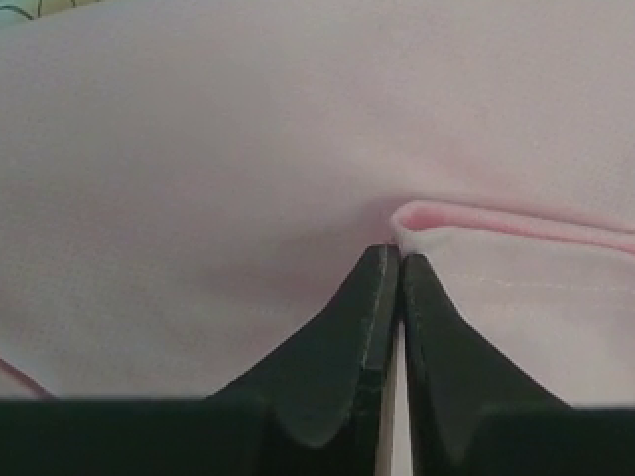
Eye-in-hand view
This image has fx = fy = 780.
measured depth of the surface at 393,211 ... 161 millimeters
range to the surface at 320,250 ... 164 millimeters
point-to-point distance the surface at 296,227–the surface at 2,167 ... 56 millimeters
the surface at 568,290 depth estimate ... 171 millimeters
